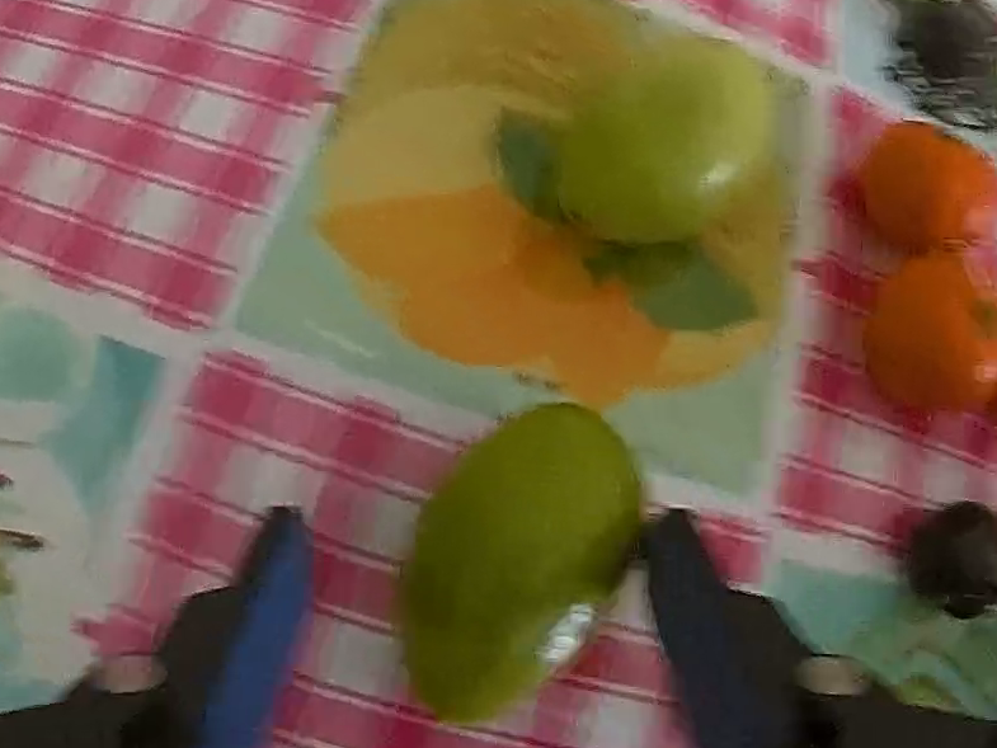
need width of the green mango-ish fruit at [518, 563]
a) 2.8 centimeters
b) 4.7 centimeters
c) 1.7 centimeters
a) 2.8 centimeters

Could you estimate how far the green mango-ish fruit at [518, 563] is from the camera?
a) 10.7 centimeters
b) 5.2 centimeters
a) 10.7 centimeters

